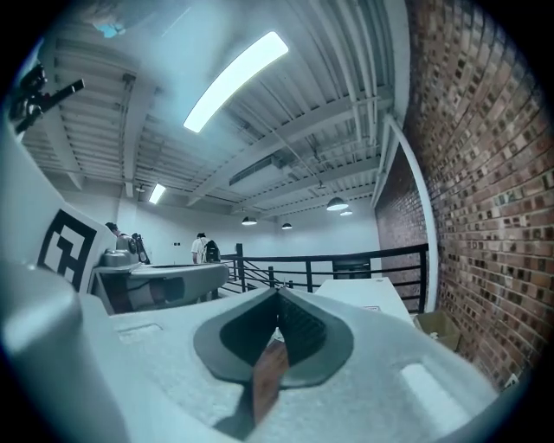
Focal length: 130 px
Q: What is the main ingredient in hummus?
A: Chickpeas
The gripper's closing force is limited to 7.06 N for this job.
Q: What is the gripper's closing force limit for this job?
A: The closing force limit is 7.06 N.
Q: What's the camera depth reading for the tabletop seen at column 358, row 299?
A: around 0.71 m
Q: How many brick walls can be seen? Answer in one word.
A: One
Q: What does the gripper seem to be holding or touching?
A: A thin reddish-brown piece
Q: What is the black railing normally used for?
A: Keeping people from falling
